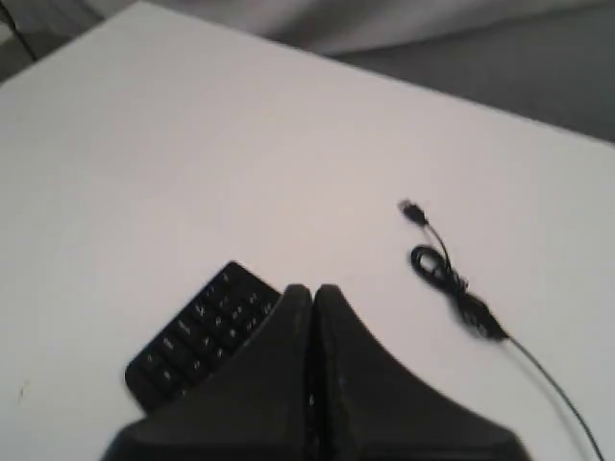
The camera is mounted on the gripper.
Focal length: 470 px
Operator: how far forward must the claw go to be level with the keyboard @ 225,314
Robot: 282 millimetres.
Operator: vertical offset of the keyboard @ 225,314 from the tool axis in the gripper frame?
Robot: Down by 171 millimetres.
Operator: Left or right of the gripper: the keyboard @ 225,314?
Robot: Left.
